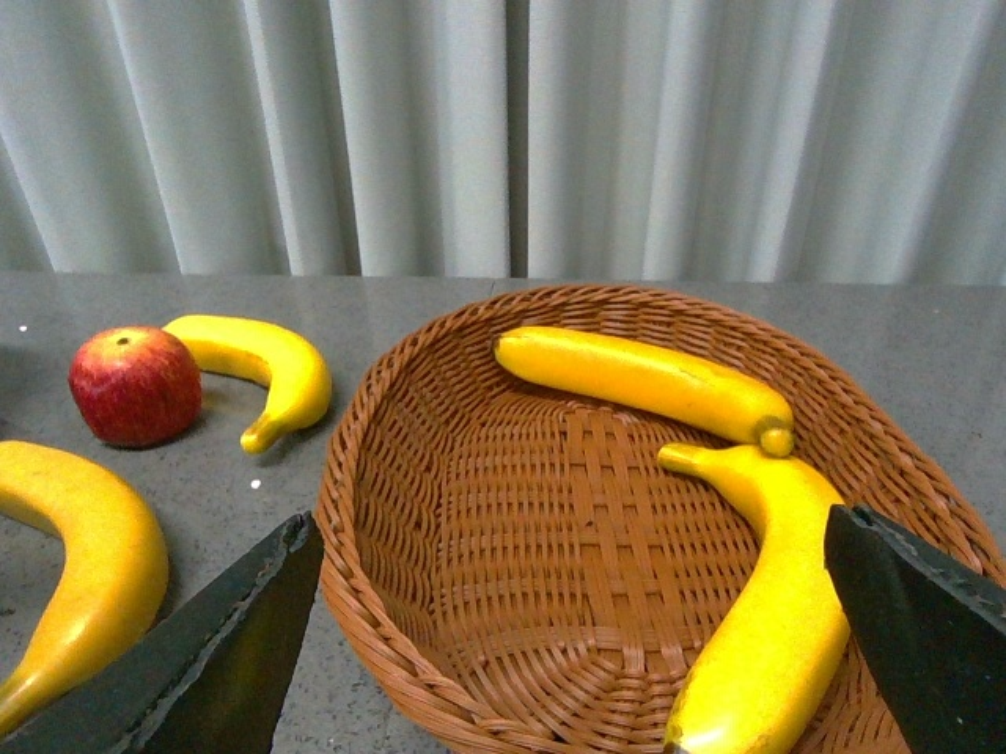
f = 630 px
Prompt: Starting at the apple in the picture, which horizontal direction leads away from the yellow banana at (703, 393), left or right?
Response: left

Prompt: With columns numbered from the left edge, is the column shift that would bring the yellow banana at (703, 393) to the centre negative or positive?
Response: negative

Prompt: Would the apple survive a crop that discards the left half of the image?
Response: no

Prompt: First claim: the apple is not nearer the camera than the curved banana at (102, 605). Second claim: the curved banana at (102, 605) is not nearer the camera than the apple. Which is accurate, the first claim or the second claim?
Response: the first claim

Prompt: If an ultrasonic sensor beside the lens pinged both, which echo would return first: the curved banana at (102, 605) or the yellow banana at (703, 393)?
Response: the curved banana

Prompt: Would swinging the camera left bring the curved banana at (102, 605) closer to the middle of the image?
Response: yes

